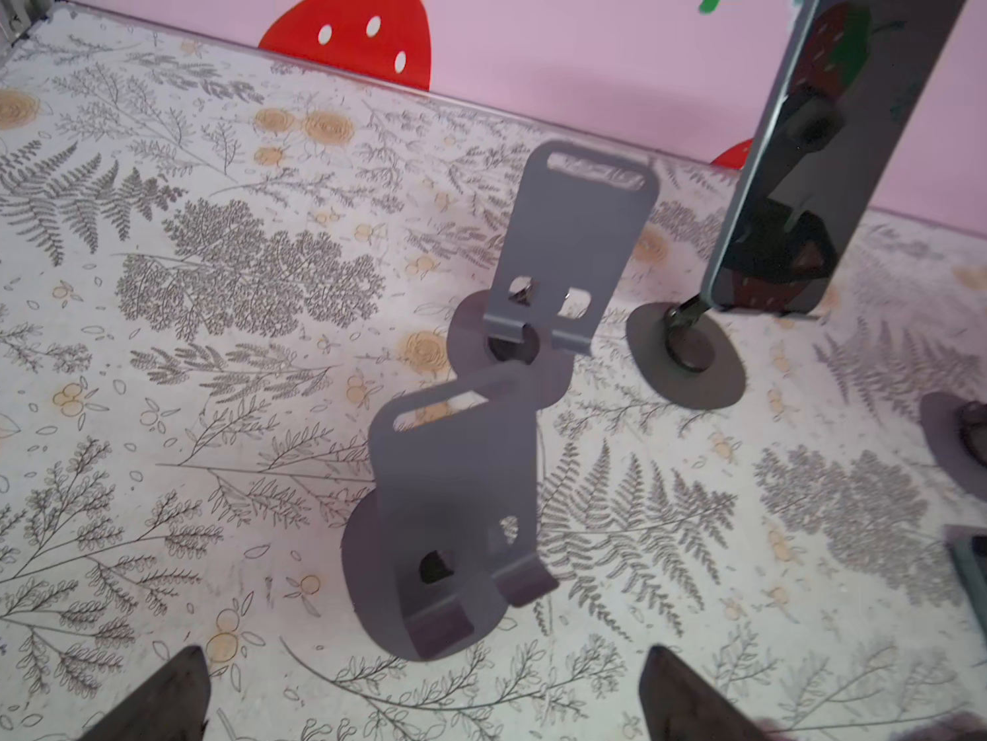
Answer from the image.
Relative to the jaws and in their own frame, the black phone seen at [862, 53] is 19 cm right, 13 cm up and 18 cm forward.
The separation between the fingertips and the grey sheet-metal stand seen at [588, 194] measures 19 cm.
